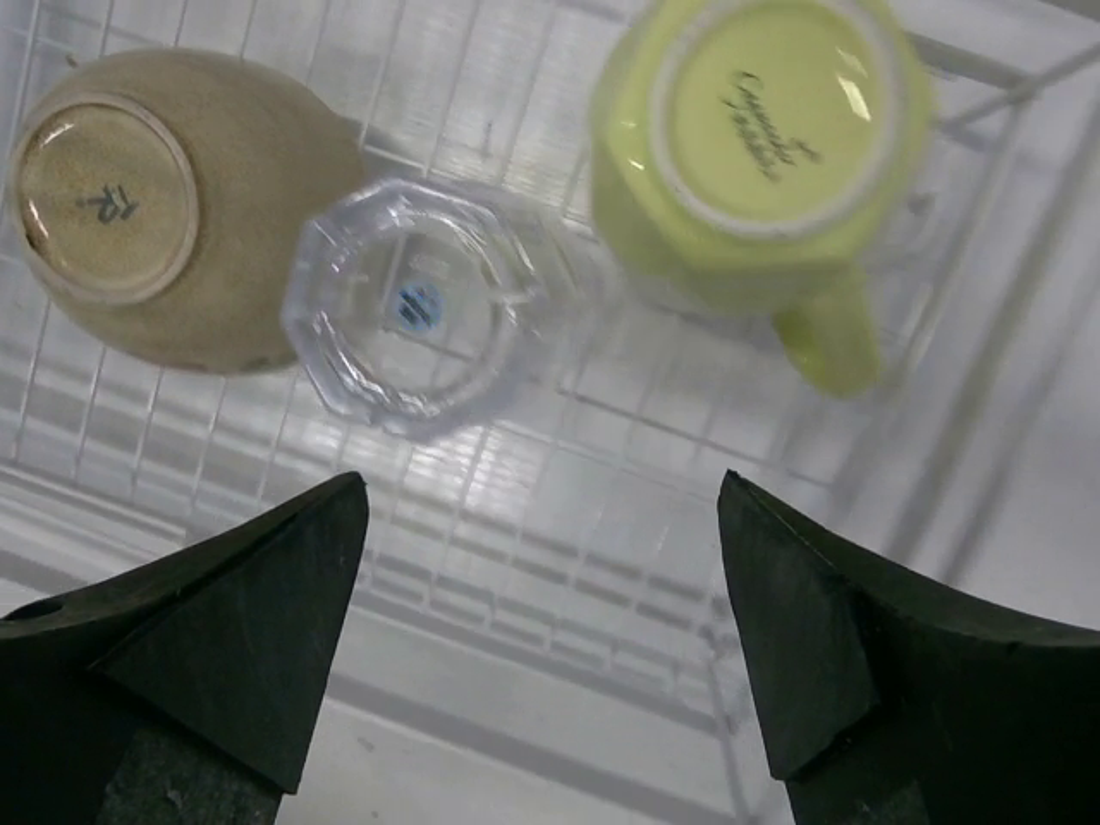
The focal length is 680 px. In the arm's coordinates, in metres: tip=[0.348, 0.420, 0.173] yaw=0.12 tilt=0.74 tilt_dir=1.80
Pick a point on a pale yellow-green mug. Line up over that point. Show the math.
Pale yellow-green mug: at (762, 124)
Going straight down, the gripper lands at: (589, 404)
Error right in the picture ≈ 0.044 m
Error up in the picture ≈ 0.074 m
Picture right, in the arm's axes = (cos(yaw), sin(yaw)) = (cos(0.12), sin(0.12)) = (0.993, 0.120)
Picture up, in the arm's axes = (-sin(yaw), cos(yaw)) = (-0.120, 0.993)
Move = error right × picture right + error up × picture up = 0.044 × (0.993, 0.120) + 0.074 × (-0.120, 0.993) = (0.035, 0.079) m
Target = tip + move = (0.348, 0.420) + (0.035, 0.079) = (0.383, 0.499) m
Distance to move = √(0.035² + 0.079²) = 0.086 m
Lined up already (within 0.02 m)? 0.086 ≥ 0.02, so no
